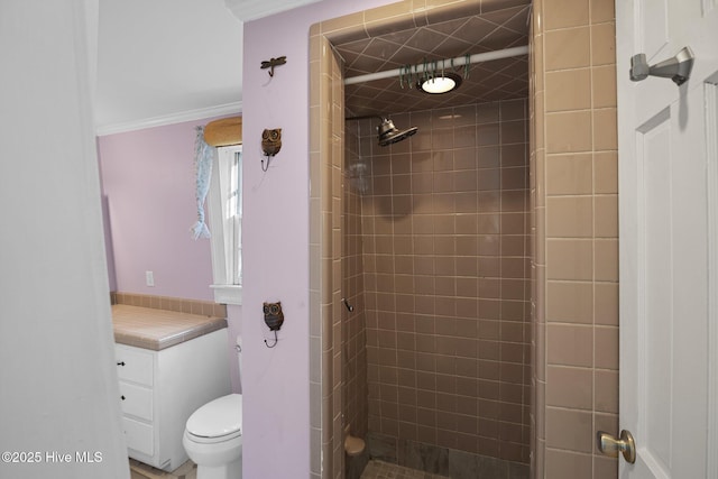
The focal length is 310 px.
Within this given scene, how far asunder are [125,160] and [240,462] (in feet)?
7.97

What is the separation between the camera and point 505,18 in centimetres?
95

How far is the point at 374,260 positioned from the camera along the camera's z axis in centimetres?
194

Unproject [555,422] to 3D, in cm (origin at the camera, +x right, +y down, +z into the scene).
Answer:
(54, 50, 85)

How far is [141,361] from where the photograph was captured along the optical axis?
1.79 m

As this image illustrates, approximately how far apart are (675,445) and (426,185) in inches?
57.4

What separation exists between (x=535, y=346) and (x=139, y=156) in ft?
9.68

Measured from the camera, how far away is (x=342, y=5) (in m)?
1.07

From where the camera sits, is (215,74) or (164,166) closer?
(215,74)

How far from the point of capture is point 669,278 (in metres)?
0.58

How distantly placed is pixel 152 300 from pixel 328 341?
2.11 meters

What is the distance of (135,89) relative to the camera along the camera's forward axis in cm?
194

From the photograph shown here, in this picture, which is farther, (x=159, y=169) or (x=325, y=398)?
(x=159, y=169)

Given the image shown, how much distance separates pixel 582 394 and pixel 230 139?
2.22 meters

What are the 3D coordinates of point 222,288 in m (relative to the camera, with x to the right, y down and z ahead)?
(-0.98, 0.35, 2.22)

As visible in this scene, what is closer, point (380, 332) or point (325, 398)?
point (325, 398)

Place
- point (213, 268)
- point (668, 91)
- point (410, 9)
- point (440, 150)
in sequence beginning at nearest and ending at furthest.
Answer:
point (668, 91) < point (410, 9) < point (440, 150) < point (213, 268)

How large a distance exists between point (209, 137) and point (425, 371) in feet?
6.82

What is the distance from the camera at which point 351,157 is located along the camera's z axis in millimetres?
1878

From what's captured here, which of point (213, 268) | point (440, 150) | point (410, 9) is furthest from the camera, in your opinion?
point (213, 268)

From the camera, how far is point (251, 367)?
118 centimetres

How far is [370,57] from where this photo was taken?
1.18 m

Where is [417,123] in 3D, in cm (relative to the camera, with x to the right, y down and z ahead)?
(35, -69, 184)
